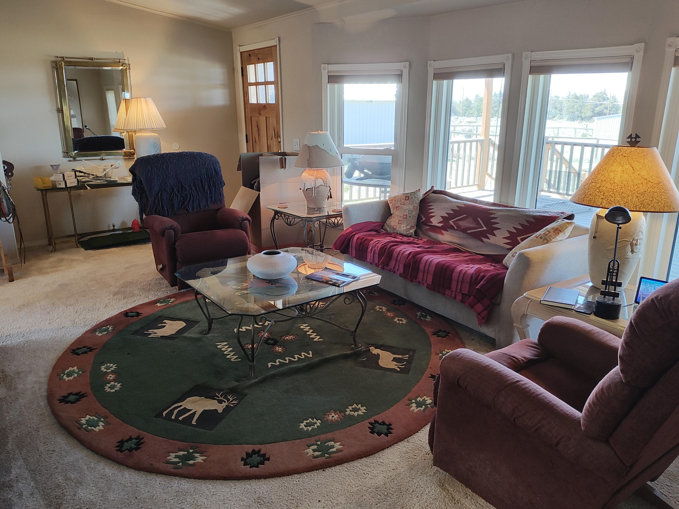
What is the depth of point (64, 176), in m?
5.00
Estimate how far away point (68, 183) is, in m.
5.00
